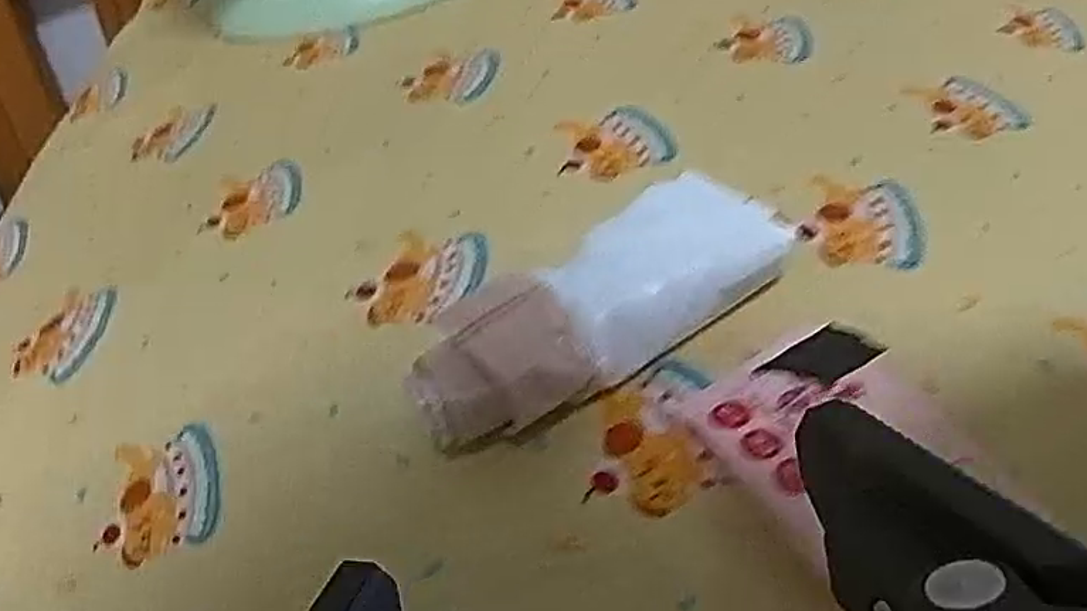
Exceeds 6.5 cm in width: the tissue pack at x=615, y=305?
No.
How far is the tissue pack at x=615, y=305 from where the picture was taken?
18.7 cm.
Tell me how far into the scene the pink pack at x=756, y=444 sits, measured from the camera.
17.1 cm.
